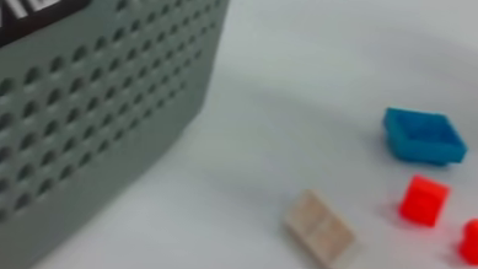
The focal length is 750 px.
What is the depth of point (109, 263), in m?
0.261
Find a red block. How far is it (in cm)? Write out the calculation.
Position in the image: (422, 205)
Edges: (414, 221), (432, 182)
Size in the image = sqrt((432 - 414)^2 + (221 - 182)^2) = 43 px
True size: about 1.8 cm
Distance from the camera = focal length * true size / size in the image = 750 * 1.8 / 43 = 31.4 cm
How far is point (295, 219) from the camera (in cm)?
29.3
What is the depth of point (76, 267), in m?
0.257
